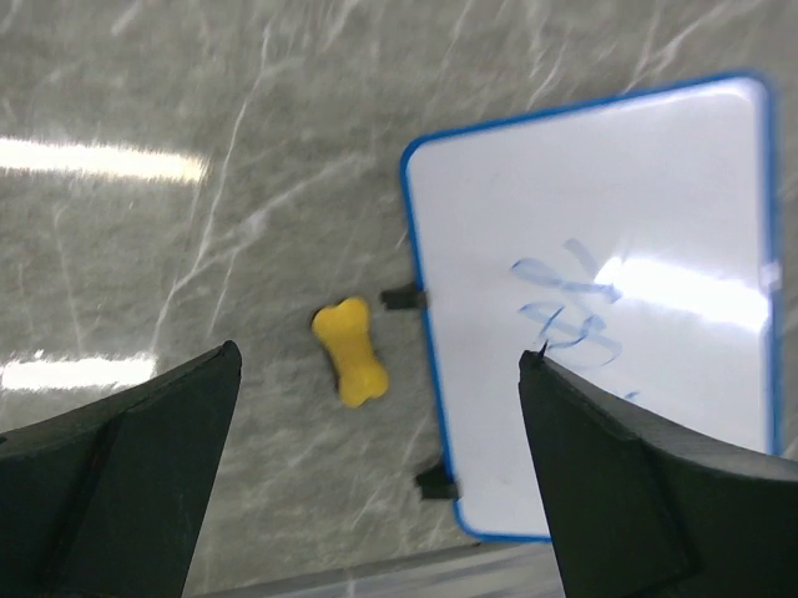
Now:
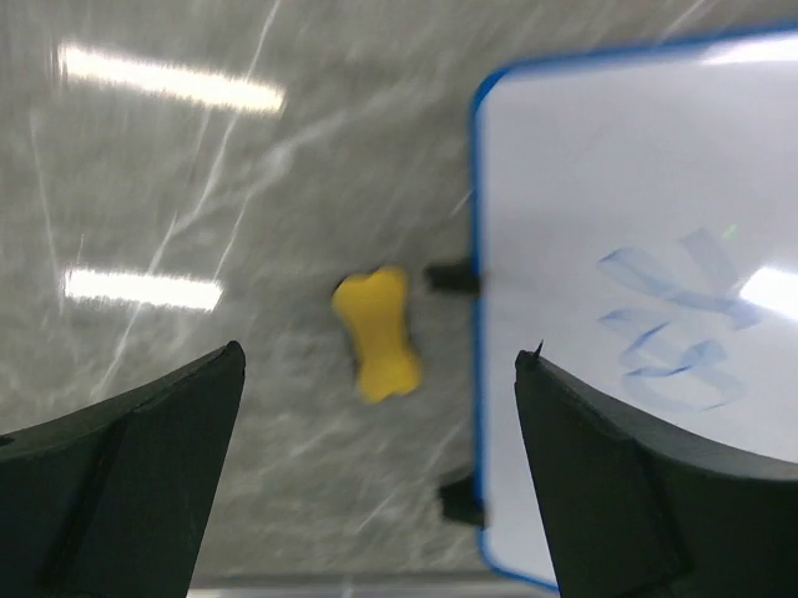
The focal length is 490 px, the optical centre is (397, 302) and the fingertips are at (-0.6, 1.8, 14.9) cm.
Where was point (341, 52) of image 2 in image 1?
[296, 137]
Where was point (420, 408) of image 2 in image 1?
[391, 409]
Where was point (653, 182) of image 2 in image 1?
[536, 208]
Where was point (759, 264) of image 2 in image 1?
[611, 257]
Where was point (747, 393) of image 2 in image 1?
[623, 349]
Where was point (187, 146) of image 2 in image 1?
[183, 218]
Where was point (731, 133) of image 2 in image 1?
[581, 171]
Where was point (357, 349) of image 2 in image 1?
[336, 365]
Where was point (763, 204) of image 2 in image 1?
[608, 216]
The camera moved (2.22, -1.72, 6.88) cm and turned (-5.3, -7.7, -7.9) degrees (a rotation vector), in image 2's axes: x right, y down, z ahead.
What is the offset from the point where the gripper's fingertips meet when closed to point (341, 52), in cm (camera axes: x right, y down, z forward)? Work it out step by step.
Same point in image 1: (296, 137)
Lens distortion: small
With the camera's turn undone = (296, 137) rotated by (5.3, 7.7, 7.9) degrees = (388, 80)
Disparity in x = 388 - 341 = 47 px
Pixels from centre = 388 - 397 = -9 px
Depth = (focal length * move right - pixels from centre * move ahead) / disparity = (490 * 2.22 - (-9) * 6.88) / 47 = (1087.8 - (-61.92)) / 47 = 1149.72 / 47 = 24.5 cm
Right of the camera = (x - centre x) * depth / focal length = (341 - 397) * 24.5 / 490 = -2.8 cm
Down from the camera = (y - centre y) * depth / focal length = (52 - 302) * 24.5 / 490 = -12.5 cm
From the fingertips = (right, down, depth) - fingertips = (-2.8, -12.5, 24.5) - (-0.6, 1.8, 14.9) = (-2.2, -14.3, 9.6) cm
If I closed now, would that point be between the fingertips? no
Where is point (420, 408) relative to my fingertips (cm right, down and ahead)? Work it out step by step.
Same point in image 1: (391, 409)
Lens distortion: small
With the camera's turn undone = (391, 409) rotated by (5.3, 7.7, 7.9) degrees = (445, 366)
Disparity in y = 366 - 408 = -42 px
Pixels from centre = 366 - 302 = 64 px
Depth = (focal length * move down - pixels from centre * move ahead) / disparity = (490 * (-1.72) - 64 * 6.88) / (-42) = (-842.8 - 440.32) / (-42) = -1283.12 / (-42) = 30.6 cm
Right of the camera = (x - centre x) * depth / focal length = (420 - 397) * 30.6 / 490 = 1.4 cm
Down from the camera = (y - centre y) * depth / focal length = (408 - 302) * 30.6 / 490 = 6.6 cm
From the fingertips = (right, down, depth) - fingertips = (1.4, 6.6, 30.6) - (-0.6, 1.8, 14.9) = (2.0, 4.8, 15.7) cm
If I closed now, would that point be between the fingertips? no
